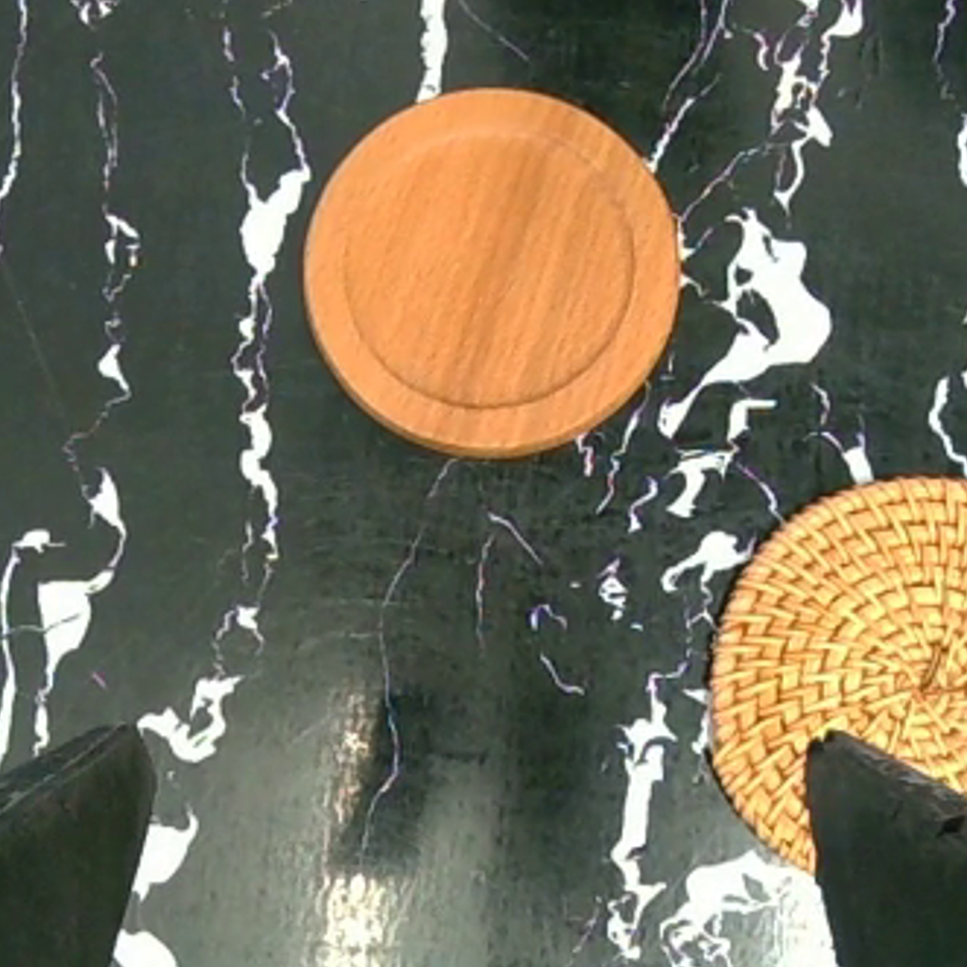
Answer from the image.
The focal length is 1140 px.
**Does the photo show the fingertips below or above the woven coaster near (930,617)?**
Below

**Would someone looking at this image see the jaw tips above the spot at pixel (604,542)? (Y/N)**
N

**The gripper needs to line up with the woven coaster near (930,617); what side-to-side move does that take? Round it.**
10 centimetres to the right

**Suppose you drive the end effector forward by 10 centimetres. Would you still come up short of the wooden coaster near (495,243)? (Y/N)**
Y

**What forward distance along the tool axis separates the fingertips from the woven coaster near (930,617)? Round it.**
Approx. 9 centimetres

